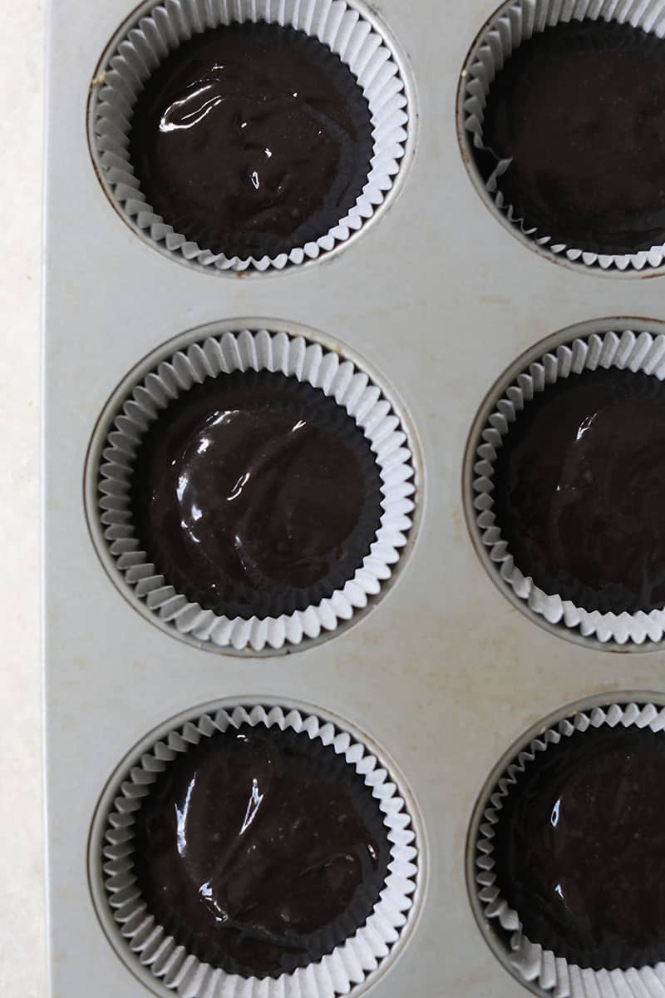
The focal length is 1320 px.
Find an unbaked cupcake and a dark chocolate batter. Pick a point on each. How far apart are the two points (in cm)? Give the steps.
Unbaked cupcake: at (255, 495), depth ≈ 28.3 cm
Dark chocolate batter: at (260, 849), depth ≈ 27.9 cm
Offset in the image plane ≈ 7.5 cm
Depth offset = 28.3 - 27.9 = 0.4 cm
Distance = √(offset in the image plane² + depth offset²) = √(7.5² + 0.4²) = 7.5 cm
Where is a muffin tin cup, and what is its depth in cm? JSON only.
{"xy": [304, 371], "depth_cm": 28.4}
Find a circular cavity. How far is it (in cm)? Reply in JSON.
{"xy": [196, 505], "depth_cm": 28.4}
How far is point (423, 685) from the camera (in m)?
0.272
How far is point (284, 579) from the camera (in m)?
0.283
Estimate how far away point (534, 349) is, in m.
0.277
